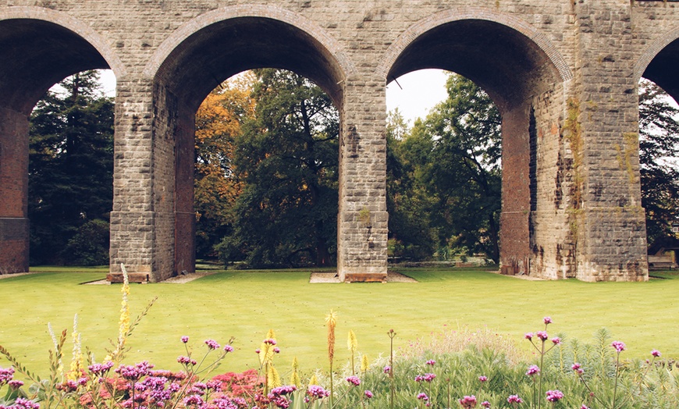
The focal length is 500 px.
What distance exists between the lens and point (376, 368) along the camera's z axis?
12.0ft

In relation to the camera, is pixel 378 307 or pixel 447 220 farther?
pixel 447 220

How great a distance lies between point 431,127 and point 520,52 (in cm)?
914

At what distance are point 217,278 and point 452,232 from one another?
37.4ft

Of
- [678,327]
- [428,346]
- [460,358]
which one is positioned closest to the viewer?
[460,358]

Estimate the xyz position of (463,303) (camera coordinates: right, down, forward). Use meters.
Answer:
(2.26, 1.79, 9.04)

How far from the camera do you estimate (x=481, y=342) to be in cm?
445

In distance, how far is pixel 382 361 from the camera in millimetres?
4004

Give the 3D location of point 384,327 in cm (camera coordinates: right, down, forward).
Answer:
(60, 164, 664)

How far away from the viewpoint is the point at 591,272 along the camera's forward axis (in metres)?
12.2

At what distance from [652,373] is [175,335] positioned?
511 centimetres

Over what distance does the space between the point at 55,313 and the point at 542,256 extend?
38.4 feet

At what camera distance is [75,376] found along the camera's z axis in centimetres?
179

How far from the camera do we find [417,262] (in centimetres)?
2622

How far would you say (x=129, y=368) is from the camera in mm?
1921

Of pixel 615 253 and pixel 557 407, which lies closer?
pixel 557 407

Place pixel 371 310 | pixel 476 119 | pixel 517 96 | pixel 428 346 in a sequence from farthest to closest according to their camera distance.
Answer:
pixel 476 119
pixel 517 96
pixel 371 310
pixel 428 346

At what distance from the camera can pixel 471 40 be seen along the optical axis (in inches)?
533

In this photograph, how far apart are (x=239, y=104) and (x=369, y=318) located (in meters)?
18.3

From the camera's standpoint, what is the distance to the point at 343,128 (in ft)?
43.9

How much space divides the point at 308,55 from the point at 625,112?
8.48 m

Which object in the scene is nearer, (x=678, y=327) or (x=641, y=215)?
(x=678, y=327)

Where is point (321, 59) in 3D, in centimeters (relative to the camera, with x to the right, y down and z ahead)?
(-50, -399, 1372)
